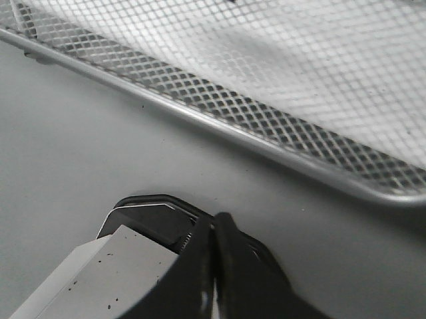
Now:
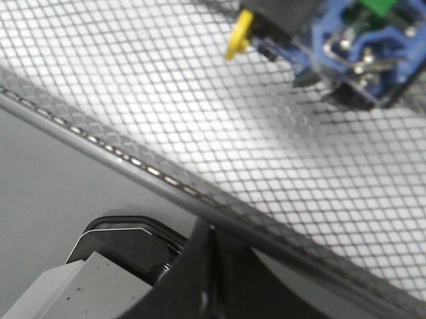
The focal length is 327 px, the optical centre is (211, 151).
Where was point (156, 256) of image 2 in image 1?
[180, 228]
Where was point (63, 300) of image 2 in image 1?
[95, 263]
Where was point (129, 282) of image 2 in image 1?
[155, 250]
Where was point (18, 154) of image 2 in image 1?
[47, 145]
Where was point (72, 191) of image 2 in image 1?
[98, 176]
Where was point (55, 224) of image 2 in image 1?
[85, 209]
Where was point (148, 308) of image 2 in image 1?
on the gripper
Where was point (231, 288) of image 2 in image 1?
on the gripper
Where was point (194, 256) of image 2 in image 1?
on the gripper
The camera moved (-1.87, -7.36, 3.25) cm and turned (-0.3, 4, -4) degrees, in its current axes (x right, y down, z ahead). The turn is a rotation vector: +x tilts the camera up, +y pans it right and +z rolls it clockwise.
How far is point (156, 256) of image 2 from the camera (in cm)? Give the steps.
Match in image 1: (180, 228)
Lens distortion: small
Corrected for the turn = (180, 228) rotated by (0.3, -4, 4) degrees = (152, 224)
Disparity in y = 224 - 256 = -32 px
Pixels from centre = 224 - 151 = 73 px
Depth = (focal length * move down - pixels from centre * move ahead) / disparity = (327 * (-7.36) - 73 * 3.25) / (-32) = (-2406.72 - 237.25) / (-32) = -2643.97 / (-32) = 82.6 cm
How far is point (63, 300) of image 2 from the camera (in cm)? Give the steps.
Match in image 1: (95, 263)
Lens distortion: small
Corrected for the turn = (95, 263) rotated by (0.3, -4, 4) degrees = (61, 255)
Disparity in y = 255 - 300 = -45 px
Pixels from centre = 255 - 151 = 104 px
Depth = (focal length * move down - pixels from centre * move ahead) / disparity = (327 * (-7.36) - 104 * 3.25) / (-45) = (-2406.72 - 338) / (-45) = -2744.72 / (-45) = 61.0 cm
